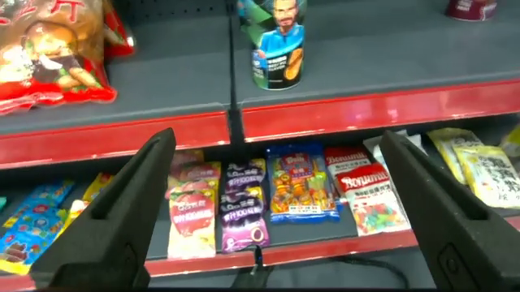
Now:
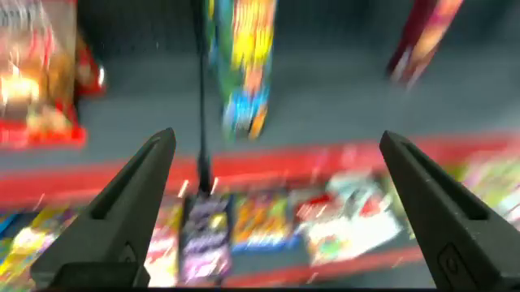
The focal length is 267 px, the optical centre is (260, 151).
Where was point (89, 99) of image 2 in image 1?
[119, 61]
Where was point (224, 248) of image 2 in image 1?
[260, 222]
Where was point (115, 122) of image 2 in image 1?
[144, 82]
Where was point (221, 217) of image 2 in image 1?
[257, 191]
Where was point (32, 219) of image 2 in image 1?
[85, 191]
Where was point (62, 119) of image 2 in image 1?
[92, 80]
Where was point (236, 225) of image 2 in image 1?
[274, 197]
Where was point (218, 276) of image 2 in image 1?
[256, 247]
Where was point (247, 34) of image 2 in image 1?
out of view
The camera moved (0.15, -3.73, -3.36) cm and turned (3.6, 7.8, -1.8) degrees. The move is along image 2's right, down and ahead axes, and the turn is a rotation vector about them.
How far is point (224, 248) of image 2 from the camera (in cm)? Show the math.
Same point in image 1: (260, 222)
Lens distortion: small
With the camera's turn undone = (260, 222) rotated by (-3.6, -7.8, 1.8) degrees = (220, 241)
Parallax in y = 241 - 248 = -7 px, too small to triangulate
Depth ≈ 66.0 cm
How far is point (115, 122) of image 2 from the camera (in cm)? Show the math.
Same point in image 1: (144, 82)
Lens distortion: small
With the camera's turn undone = (144, 82) rotated by (-3.6, -7.8, 1.8) degrees = (102, 91)
Parallax in y = 91 - 122 = -31 px
Pixels from centre = 91 - 151 = -60 px
Depth = (focal length × move down - pixels from centre × move ahead) / parallax = (267 × (-3.73) - (-60) × (-3.36)) / (-31) = (-995.91 - 201.6) / (-31) = -1197.51 / (-31) = 38.6 cm
